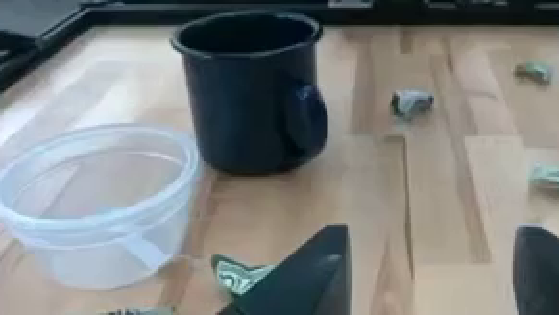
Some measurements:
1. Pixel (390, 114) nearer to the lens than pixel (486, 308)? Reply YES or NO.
NO
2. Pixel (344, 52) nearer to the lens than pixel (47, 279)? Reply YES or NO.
NO
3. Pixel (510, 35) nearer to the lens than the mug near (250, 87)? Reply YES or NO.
NO
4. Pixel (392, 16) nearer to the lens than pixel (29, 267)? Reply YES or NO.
NO
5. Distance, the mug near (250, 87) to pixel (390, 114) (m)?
0.125
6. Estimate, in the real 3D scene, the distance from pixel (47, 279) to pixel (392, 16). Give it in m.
0.472
